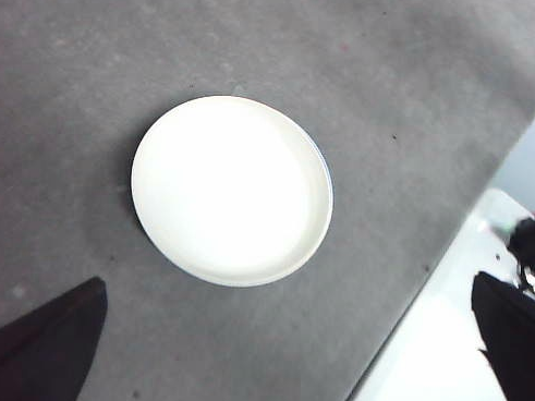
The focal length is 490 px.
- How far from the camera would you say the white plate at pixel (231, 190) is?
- 51.2 cm
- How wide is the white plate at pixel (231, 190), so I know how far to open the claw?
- 20.5 cm
